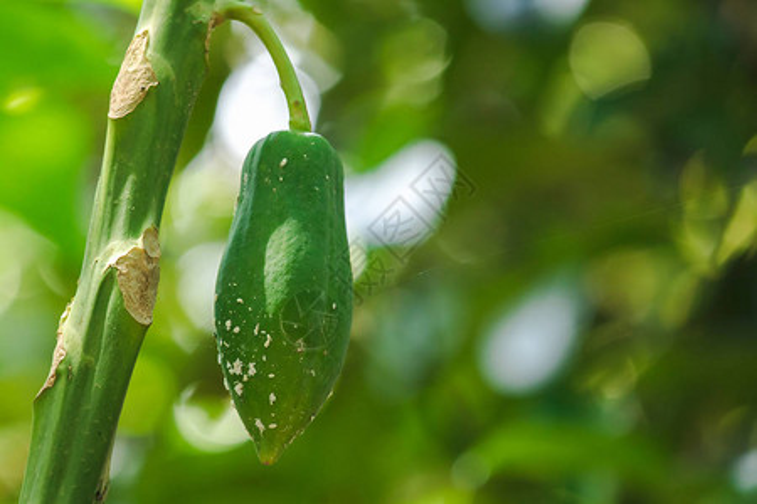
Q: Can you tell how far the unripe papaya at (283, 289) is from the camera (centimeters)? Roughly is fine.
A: 68cm
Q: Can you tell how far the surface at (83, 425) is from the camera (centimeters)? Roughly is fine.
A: 64cm
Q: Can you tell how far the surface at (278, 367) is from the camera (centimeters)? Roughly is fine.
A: 68cm
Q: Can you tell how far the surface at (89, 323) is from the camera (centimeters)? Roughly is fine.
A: 65cm
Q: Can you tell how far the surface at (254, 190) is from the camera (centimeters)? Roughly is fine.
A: 72cm
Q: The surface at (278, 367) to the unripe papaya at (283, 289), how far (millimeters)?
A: 35mm
